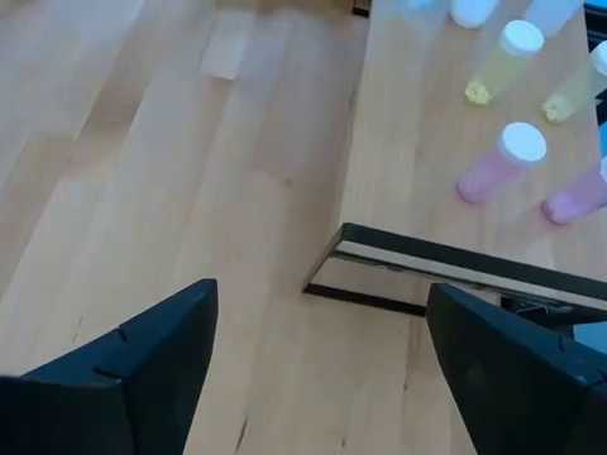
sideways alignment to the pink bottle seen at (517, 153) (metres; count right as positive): 0.123
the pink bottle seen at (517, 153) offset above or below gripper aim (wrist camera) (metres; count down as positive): -0.018
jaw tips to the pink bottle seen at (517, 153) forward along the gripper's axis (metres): 0.140
